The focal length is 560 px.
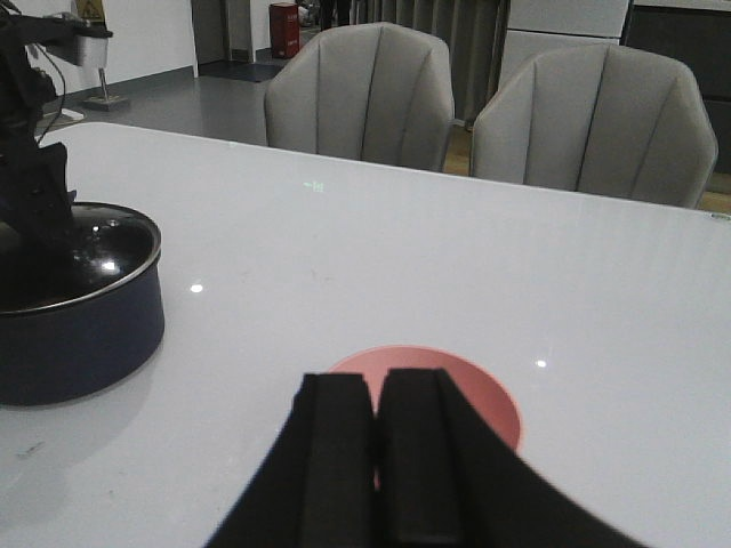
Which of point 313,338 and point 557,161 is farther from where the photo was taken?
point 557,161

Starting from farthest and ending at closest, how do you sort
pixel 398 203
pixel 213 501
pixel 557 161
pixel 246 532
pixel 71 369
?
pixel 557 161 > pixel 398 203 > pixel 71 369 > pixel 213 501 > pixel 246 532

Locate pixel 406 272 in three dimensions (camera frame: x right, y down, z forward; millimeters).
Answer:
(50, 13, 637)

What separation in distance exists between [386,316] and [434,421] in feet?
1.516

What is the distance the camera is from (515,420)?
13.87 inches

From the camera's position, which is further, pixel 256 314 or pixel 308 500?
pixel 256 314

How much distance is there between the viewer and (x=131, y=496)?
36.4 cm

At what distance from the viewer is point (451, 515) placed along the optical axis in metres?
0.078

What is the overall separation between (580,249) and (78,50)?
0.575 m

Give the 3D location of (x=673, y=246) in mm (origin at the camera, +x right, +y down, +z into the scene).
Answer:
(394, -19, 718)

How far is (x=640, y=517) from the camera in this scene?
363 millimetres

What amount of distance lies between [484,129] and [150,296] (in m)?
0.937

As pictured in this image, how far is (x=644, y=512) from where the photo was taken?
367 millimetres

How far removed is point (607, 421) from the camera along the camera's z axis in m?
0.439

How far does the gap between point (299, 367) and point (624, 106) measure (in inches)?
40.85

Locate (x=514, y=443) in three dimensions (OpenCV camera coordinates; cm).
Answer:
(9.0, 10.8, 33.3)

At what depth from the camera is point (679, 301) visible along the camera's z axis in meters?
0.599

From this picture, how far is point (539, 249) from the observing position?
697 mm

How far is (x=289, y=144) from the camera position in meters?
1.435

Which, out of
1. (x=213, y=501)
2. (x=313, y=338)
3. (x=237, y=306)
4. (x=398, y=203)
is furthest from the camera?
(x=398, y=203)

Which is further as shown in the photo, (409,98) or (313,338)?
(409,98)

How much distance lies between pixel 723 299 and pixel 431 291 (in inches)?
12.31

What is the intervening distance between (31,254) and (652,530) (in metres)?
0.475
